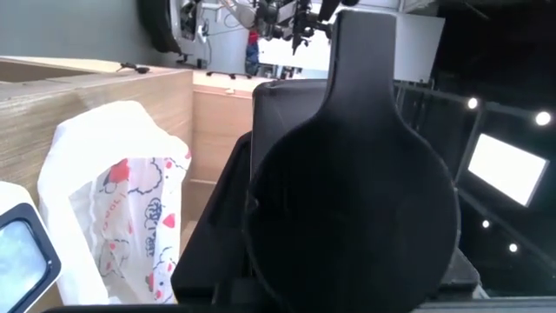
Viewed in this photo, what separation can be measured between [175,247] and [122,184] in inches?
5.11

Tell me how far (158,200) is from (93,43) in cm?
126.4

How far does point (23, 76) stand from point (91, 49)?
69.8 centimetres

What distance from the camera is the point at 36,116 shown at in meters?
0.284

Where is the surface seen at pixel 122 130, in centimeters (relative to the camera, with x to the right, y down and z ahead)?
(-18.8, -3.0, 34.5)

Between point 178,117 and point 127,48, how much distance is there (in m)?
1.250

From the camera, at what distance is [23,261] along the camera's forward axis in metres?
0.226

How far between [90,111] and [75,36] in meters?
1.170

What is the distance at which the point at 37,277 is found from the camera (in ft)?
0.781

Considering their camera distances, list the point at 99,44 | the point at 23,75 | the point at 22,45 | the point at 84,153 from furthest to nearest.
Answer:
1. the point at 99,44
2. the point at 22,45
3. the point at 23,75
4. the point at 84,153

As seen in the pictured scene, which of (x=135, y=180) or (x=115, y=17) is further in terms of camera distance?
(x=115, y=17)

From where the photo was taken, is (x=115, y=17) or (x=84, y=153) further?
(x=115, y=17)

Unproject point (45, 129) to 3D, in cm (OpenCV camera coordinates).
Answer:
(-24.3, -2.7, 29.7)

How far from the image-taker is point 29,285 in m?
0.232

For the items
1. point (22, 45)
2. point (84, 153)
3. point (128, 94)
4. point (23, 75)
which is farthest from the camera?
point (22, 45)

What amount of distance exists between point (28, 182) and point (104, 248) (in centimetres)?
19.1

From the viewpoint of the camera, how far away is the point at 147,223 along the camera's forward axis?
1.488 feet

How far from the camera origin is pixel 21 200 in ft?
0.724

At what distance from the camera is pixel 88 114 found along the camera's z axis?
339 mm

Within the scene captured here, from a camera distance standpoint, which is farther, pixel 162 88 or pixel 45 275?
pixel 162 88

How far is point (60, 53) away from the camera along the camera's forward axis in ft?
3.756

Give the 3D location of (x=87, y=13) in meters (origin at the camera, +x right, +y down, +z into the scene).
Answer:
(-0.840, -0.634, 1.252)

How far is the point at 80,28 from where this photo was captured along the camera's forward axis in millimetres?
1228
